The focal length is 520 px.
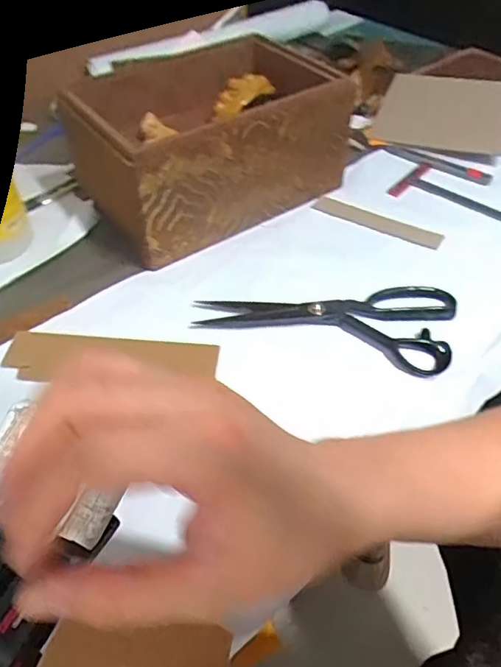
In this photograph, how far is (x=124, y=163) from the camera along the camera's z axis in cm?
47.2

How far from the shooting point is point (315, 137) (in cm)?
57.5

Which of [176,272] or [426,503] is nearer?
[426,503]

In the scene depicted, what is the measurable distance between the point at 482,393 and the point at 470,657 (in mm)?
228

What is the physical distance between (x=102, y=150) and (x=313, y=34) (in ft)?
2.351

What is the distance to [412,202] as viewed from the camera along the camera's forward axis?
0.644 metres

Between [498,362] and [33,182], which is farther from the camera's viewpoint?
[33,182]

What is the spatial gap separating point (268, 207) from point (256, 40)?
22.6 centimetres

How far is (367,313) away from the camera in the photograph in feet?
1.659

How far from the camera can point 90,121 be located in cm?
50.6

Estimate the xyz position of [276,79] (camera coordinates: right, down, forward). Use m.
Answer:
(0.033, -0.323, 0.667)

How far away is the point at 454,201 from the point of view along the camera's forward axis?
634mm

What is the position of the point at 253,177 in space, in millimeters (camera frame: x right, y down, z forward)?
(3, -167, 559)

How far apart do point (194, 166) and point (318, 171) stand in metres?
0.177

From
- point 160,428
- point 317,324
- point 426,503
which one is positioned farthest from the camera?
point 317,324

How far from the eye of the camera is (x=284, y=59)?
2.052 ft

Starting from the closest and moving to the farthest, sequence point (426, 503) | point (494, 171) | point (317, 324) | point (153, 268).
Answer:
point (426, 503)
point (317, 324)
point (153, 268)
point (494, 171)

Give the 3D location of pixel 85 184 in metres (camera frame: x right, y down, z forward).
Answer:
(-0.190, -0.172, 0.606)

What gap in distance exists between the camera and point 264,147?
545 millimetres

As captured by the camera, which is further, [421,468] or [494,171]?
[494,171]

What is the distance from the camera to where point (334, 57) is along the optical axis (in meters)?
0.950

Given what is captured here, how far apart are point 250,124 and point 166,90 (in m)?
0.177

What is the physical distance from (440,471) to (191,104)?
1.875ft
